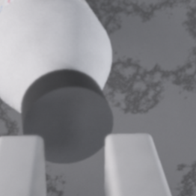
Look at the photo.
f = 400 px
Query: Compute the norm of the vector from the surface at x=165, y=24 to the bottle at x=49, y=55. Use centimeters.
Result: 18.1 centimeters
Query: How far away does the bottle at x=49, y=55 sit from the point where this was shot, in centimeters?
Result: 14.2 centimeters
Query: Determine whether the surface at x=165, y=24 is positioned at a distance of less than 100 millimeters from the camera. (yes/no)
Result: No
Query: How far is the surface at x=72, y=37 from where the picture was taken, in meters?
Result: 0.149 meters
